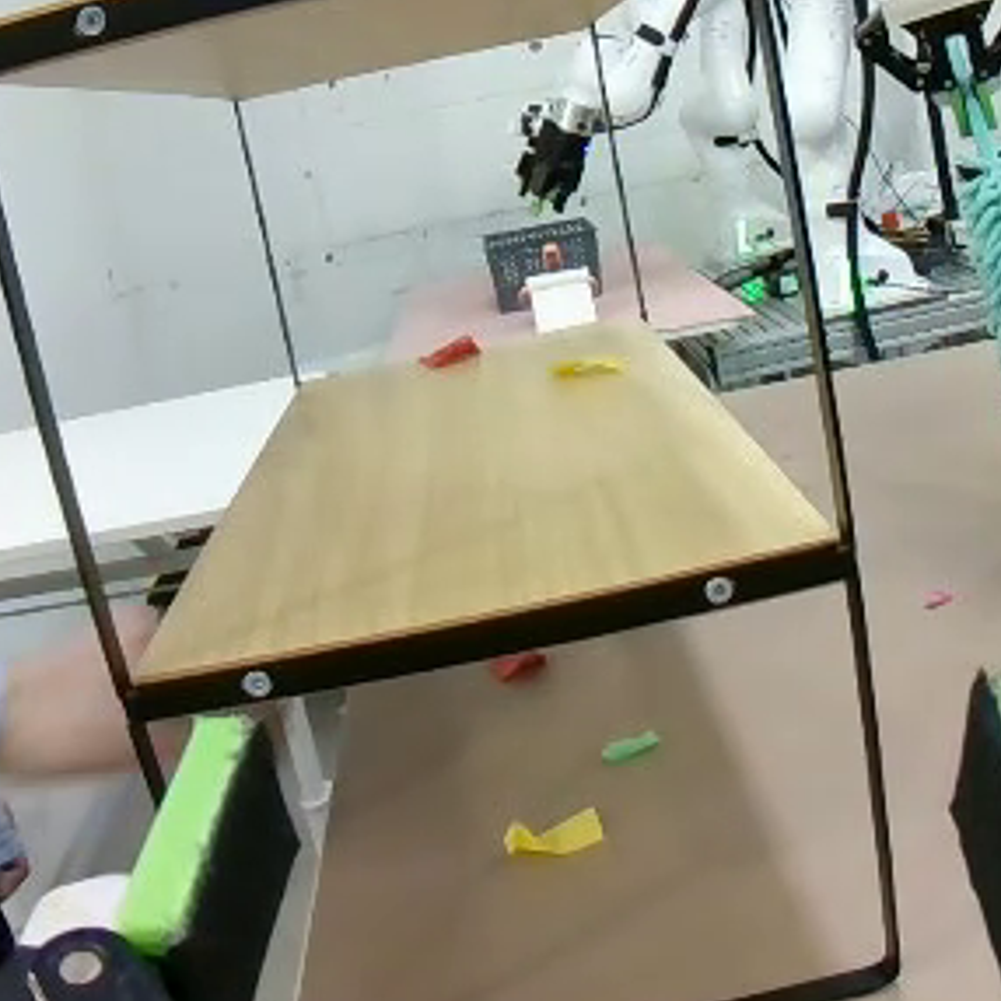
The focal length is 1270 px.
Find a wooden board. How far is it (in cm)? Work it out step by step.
Pixel: (484, 498)
Edge pixels: (201, 560), (756, 444)
Apparent size = sqrt((756 - 201)^2 + (560 - 444)^2) = 567 px
Real size: about 19.2 cm
Distance = focal length * real size / apparent size = 1270 * 19.2 / 567 = 43.0 cm
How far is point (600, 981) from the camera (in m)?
0.398
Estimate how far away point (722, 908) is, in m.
0.426
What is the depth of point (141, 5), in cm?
29.9
